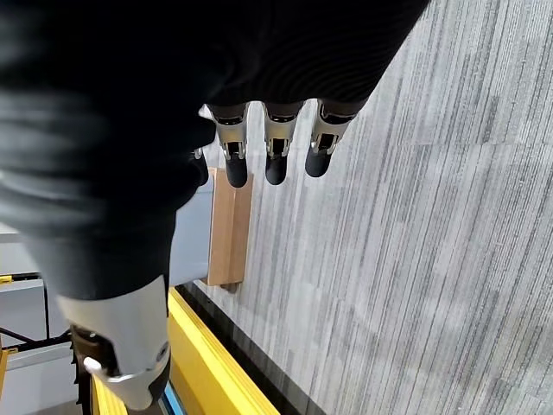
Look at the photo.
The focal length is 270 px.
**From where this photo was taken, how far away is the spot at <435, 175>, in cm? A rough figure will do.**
50 centimetres from the camera.

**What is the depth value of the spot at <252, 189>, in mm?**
It's 899 millimetres away.

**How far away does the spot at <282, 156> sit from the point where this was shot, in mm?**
Approximately 163 millimetres.

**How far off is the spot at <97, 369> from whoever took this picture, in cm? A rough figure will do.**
Maybe 8 centimetres.

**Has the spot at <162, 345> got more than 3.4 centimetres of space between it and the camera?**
yes

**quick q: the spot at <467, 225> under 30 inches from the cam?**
yes

